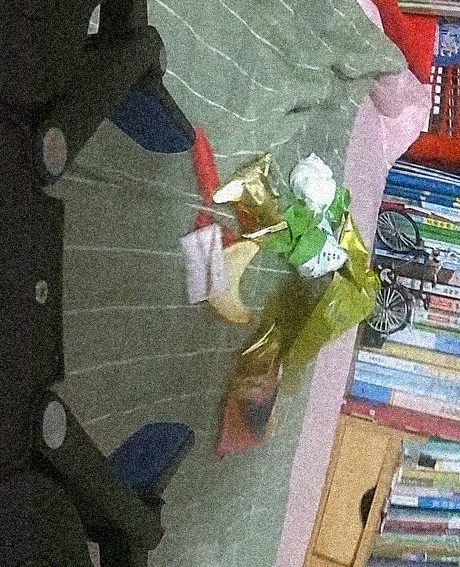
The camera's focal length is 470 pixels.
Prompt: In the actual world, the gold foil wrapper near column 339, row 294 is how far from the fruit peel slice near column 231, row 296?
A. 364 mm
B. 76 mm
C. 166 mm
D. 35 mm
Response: B

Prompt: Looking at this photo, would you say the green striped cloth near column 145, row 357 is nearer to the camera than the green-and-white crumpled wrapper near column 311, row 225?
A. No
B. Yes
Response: B

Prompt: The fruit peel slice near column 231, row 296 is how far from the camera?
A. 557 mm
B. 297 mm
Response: B

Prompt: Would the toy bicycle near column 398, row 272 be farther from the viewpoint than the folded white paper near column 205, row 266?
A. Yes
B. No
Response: A

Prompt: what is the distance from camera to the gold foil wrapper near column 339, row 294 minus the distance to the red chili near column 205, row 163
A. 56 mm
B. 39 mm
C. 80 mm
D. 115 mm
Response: A

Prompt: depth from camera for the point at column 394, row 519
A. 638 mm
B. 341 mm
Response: A

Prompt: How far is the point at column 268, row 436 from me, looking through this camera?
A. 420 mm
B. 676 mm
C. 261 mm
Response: A

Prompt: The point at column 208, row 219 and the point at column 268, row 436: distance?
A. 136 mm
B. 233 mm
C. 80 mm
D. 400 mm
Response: B

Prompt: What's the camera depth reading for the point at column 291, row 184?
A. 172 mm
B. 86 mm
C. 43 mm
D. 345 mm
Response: D

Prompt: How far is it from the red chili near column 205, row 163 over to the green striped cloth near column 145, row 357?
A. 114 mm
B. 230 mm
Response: A

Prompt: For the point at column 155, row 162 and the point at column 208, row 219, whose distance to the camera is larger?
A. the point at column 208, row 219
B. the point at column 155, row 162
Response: A

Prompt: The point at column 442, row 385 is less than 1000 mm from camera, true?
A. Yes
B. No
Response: A

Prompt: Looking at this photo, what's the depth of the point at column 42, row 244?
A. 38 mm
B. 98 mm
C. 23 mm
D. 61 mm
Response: D

